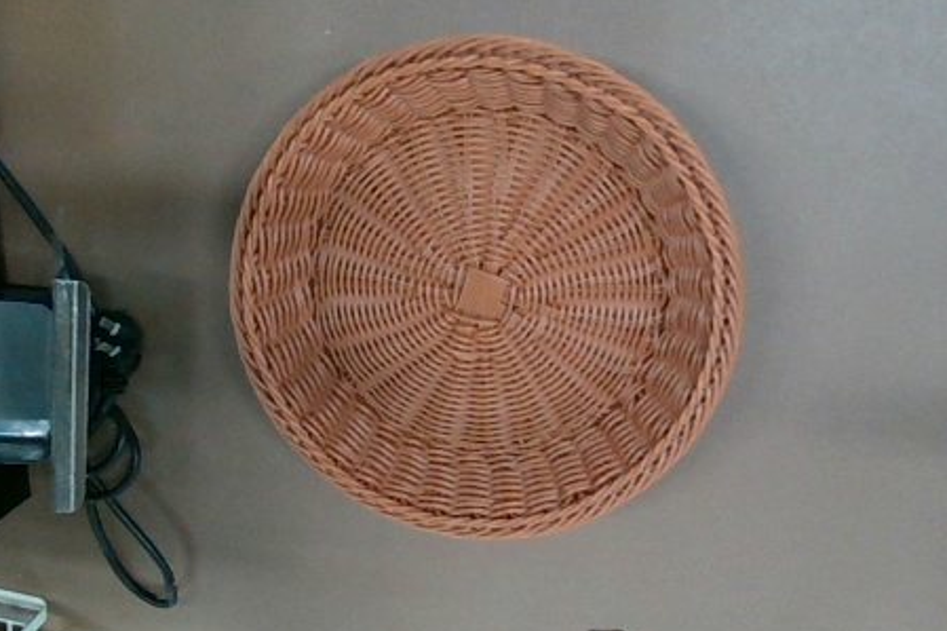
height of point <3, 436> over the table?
approximately 59mm

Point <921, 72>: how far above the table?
approximately 0mm

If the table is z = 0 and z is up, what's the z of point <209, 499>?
approximately 0mm

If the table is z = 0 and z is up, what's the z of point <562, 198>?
approximately 18mm

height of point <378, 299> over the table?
approximately 16mm

